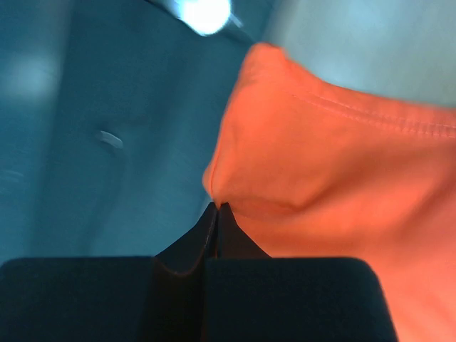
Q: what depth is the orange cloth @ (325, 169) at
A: Seen from the camera, the orange cloth lies at a depth of 182 millimeters.
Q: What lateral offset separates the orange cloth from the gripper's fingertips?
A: To line the gripper up with the orange cloth, it needs to move 67 millimeters right.
